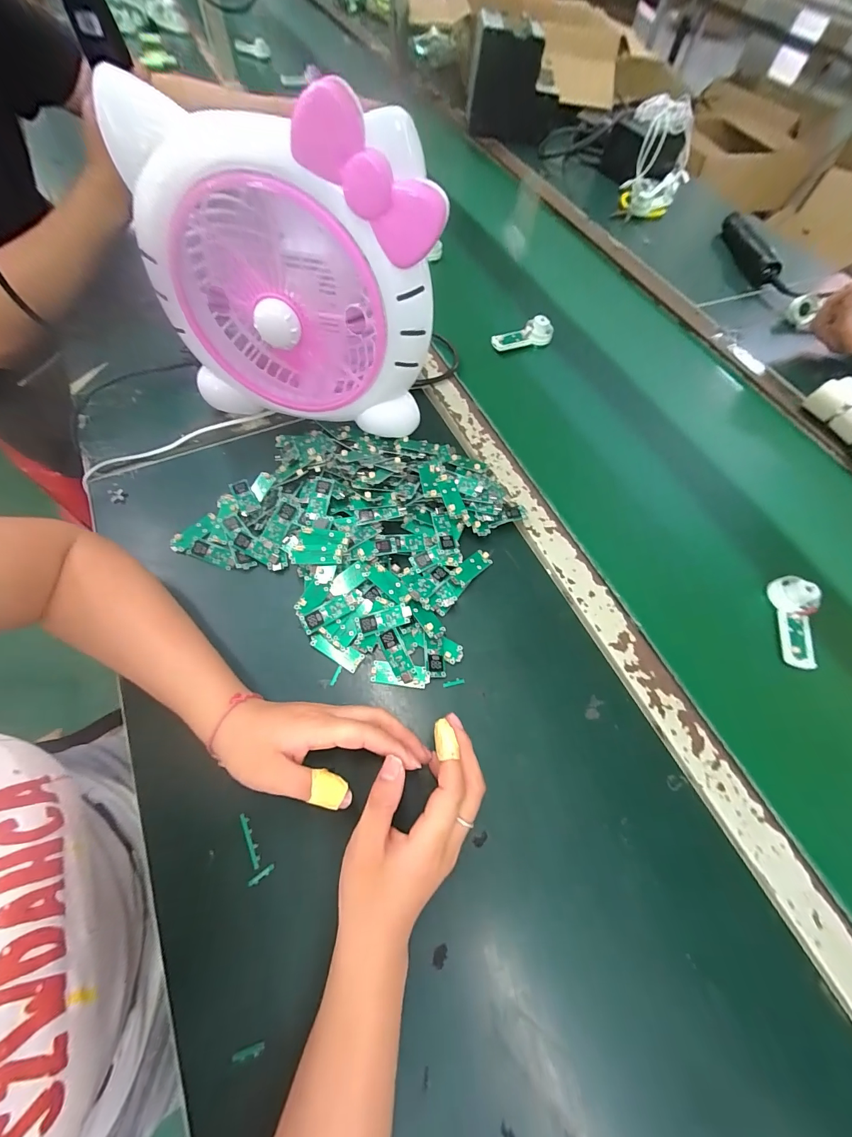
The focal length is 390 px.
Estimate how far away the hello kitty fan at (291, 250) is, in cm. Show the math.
Opposite edges: (326, 76), (326, 420)
Real size across the view ≈ 33.0 cm
Apparent size = 420 - 76 = 344 px
Distance from the camera = focal length * real size / apparent size = 390 * 33.0 / 344 = 37.4 cm
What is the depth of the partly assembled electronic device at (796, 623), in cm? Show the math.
Opposite edges: (794, 575), (794, 668)
Real size across the view ≈ 9.1 cm
Apparent size = 668 - 575 = 93 px
Distance from the camera = focal length * real size / apparent size = 390 * 9.1 / 93 = 38.2 cm
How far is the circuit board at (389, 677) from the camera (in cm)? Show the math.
Opposite edges: (370, 671), (429, 678)
Real size across the view ≈ 5.3 cm
Apparent size = sqrt((429 - 370)^2 + (678 - 671)^2) = 59 px
Distance from the camera = focal length * real size / apparent size = 390 * 5.3 / 59 = 35.0 cm
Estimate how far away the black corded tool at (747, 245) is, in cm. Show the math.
Opposite edges: (723, 219), (775, 283)
Real size across the view ≈ 14.8 cm
Apparent size = sqrt((775 - 723)^2 + (283 - 219)^2) = 82 px
Distance from the camera = focal length * real size / apparent size = 390 * 14.8 / 82 = 70.4 cm
